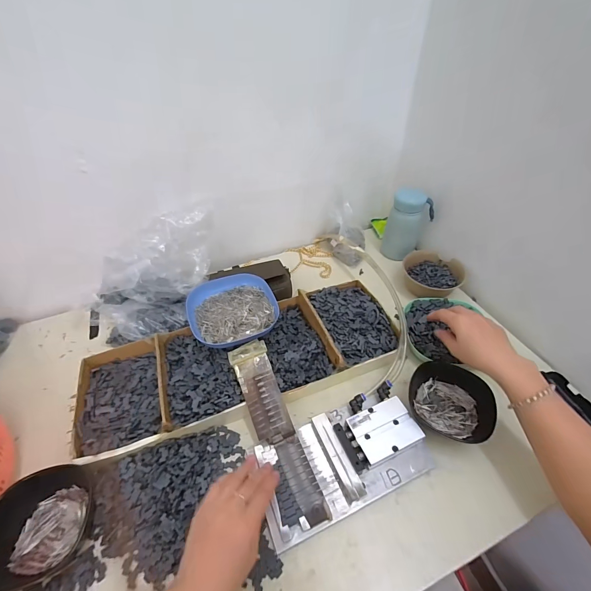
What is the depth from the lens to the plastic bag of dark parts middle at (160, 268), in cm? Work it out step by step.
Edge pixels: (207, 209), (109, 343)
Real size across the view ~ 29.6 cm
Size in pixels = sqrt((207 - 109)**2 + (343 - 209)**2) = 166 px
Focal length ~ 310 px
Distance from the camera = focal length * real size / size in pixels = 310 * 29.6 / 166 = 55.3 cm
